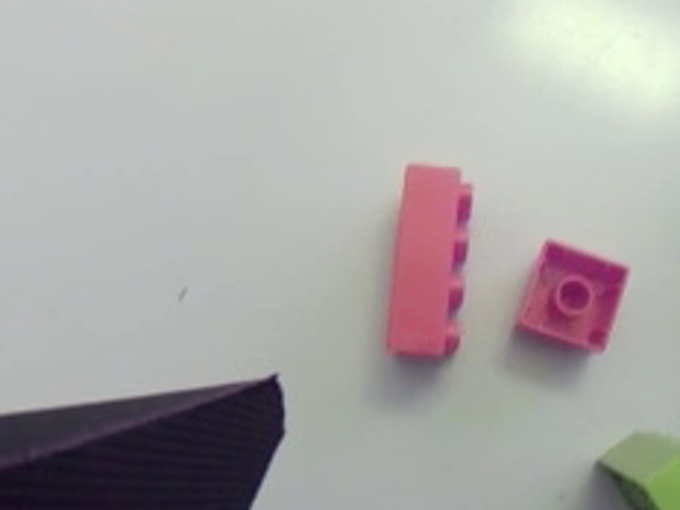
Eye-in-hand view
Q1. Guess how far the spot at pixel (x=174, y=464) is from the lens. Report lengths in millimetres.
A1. The camera is 83 millimetres from the spot at pixel (x=174, y=464).

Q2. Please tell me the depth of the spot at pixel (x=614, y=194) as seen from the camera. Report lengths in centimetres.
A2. About 24.1 centimetres from the camera.

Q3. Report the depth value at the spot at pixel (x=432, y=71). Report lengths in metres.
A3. About 0.262 metres.

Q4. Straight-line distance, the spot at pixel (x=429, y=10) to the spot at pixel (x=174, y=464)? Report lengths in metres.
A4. Close to 0.233 metres.

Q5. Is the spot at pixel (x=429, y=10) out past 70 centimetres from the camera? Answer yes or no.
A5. No.

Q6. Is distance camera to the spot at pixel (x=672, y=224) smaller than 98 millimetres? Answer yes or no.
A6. No.

